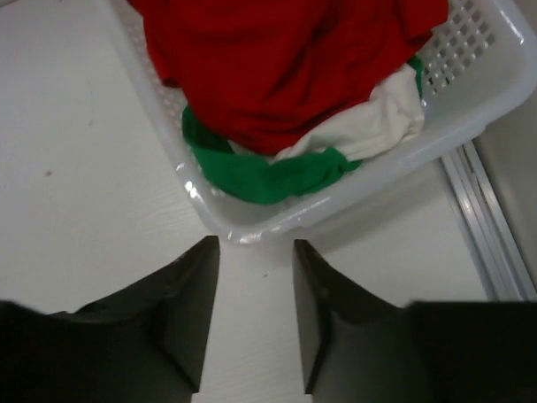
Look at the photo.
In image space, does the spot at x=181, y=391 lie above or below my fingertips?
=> below
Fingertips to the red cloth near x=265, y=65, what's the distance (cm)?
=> 15cm
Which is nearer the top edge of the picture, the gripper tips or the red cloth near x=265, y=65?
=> the red cloth near x=265, y=65
